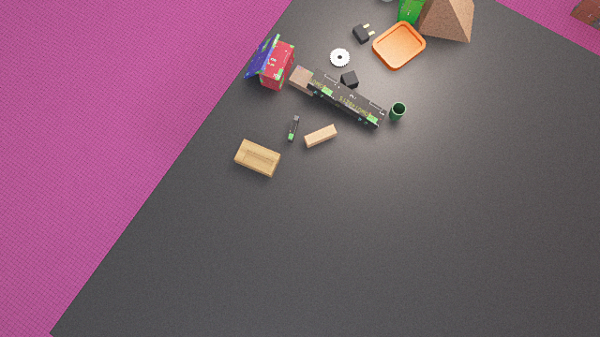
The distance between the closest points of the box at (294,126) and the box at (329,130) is 2.2 centimetres.
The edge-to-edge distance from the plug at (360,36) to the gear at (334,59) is 3.9 centimetres.
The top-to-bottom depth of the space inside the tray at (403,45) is 0.8 centimetres.
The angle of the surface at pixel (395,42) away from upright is 90 deg.
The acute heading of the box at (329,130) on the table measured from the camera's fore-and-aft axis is 65 deg.
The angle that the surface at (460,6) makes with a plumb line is 36 deg.
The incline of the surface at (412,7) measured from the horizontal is 90 deg.
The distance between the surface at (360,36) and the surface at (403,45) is 10.6 centimetres.
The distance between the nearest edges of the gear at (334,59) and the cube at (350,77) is 2.7 centimetres.
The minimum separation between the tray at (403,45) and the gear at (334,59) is 5.8 centimetres.
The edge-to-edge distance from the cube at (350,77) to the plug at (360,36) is 8.2 centimetres.
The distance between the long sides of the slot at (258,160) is 2.6 centimetres.
